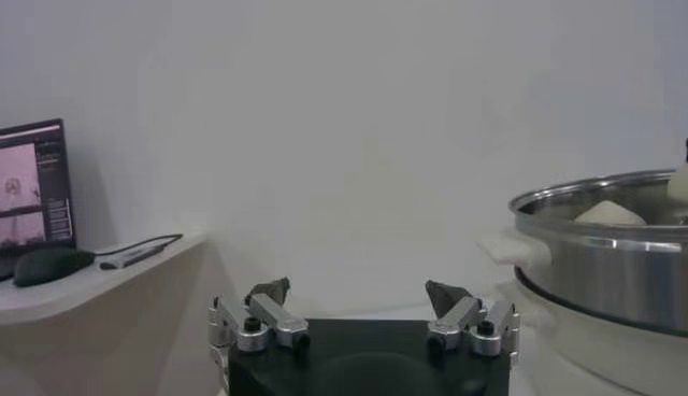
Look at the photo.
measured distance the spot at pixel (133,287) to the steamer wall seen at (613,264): 82.1 cm.
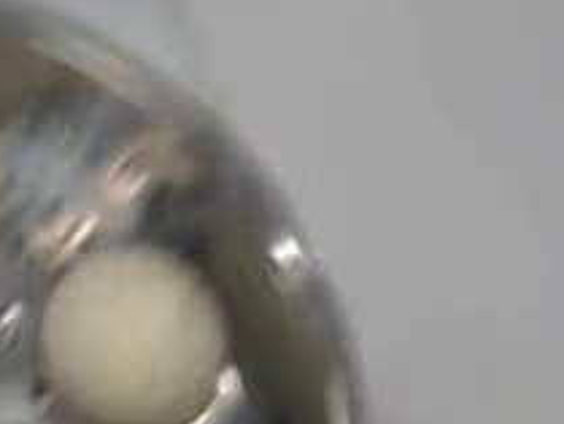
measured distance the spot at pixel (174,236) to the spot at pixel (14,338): 7.7 cm.
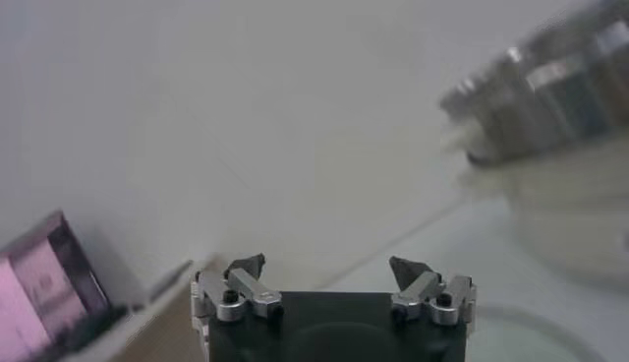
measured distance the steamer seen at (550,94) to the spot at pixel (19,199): 104.8 cm.
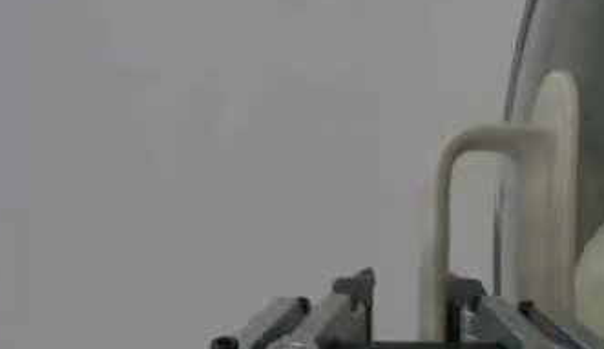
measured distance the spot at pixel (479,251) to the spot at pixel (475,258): 0.7 cm.
